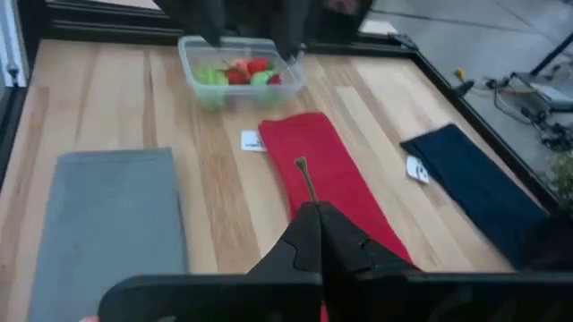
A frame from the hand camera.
How far does the camera sit from the surface at (x=295, y=72)? Reply in plain English.

Depth: 45 cm.

I need to know which is nearer the camera, the surface at (x=439, y=122) or the surface at (x=238, y=110). Reply in plain English.

The surface at (x=238, y=110) is nearer the lens.

which is deeper the surface at (x=447, y=253) or the surface at (x=377, y=162)
Reply in plain English.

The surface at (x=377, y=162) is the farther one.

